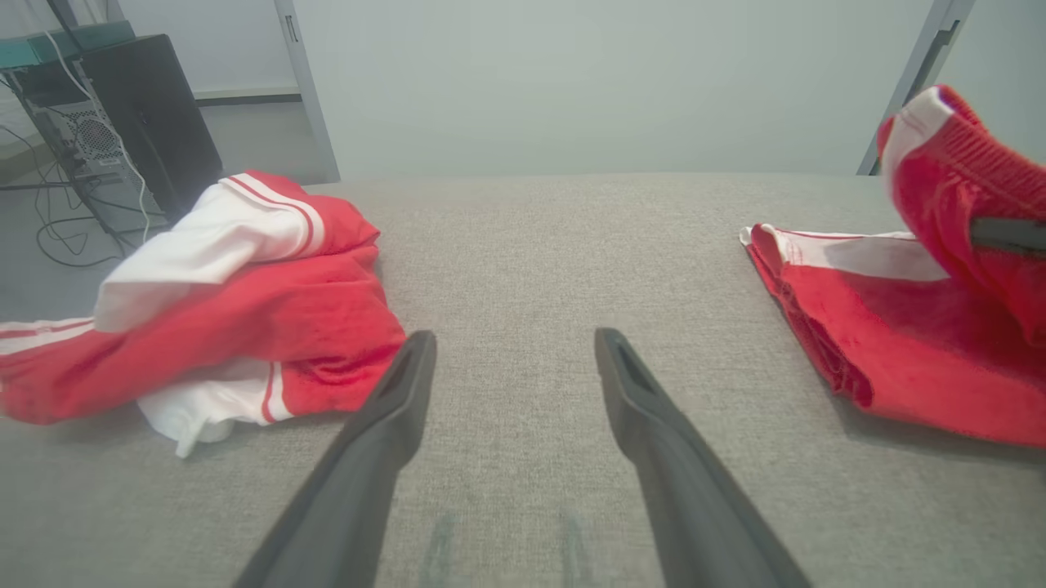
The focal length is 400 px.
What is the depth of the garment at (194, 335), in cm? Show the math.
Real size ≈ 9.3 cm
Opposite edges: (167, 232), (222, 437)
Size in pixels = sqrt((222 - 167)^2 + (437 - 232)^2) = 212 px
Distance from the camera = focal length * real size / size in pixels = 400 * 9.3 / 212 = 17.5 cm
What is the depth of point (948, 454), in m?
0.163
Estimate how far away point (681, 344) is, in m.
0.211
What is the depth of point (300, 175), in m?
1.383
